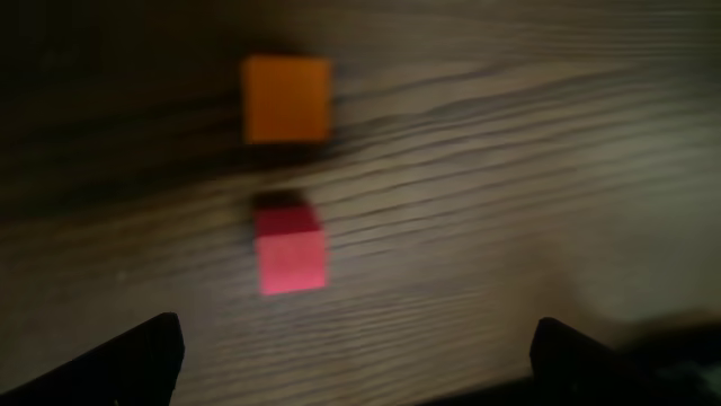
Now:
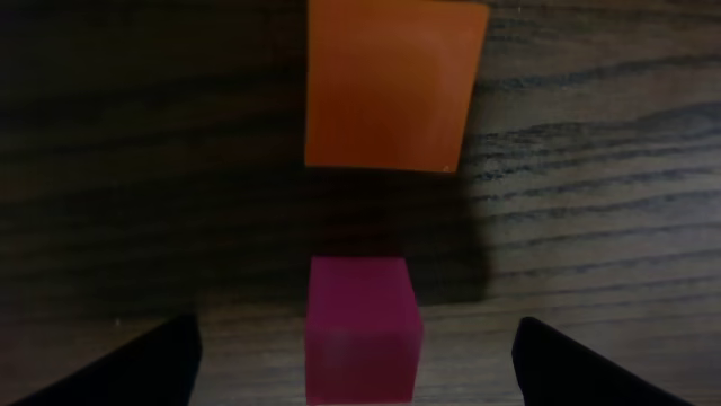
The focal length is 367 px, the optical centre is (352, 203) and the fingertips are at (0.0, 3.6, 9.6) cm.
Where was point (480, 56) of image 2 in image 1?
[327, 86]
